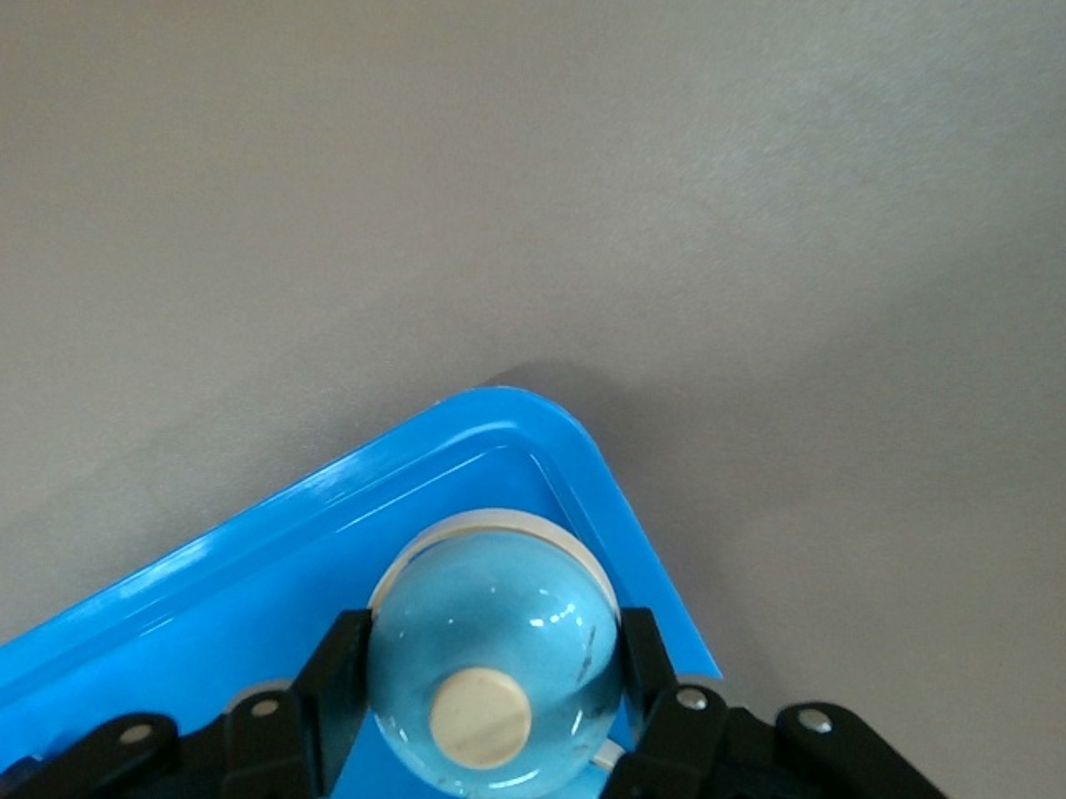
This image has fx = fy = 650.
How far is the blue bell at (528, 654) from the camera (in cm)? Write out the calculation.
Real size ≈ 5.3 cm
Edges: (368, 654), (617, 654)
Size in the image = 617 - 368 = 249 px
Distance from the camera = focal length × real size / size in the image = 650 × 5.3 / 249 = 13.8 cm
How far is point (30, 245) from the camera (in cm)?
24.7
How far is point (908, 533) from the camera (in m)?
0.23
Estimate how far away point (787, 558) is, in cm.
24.0
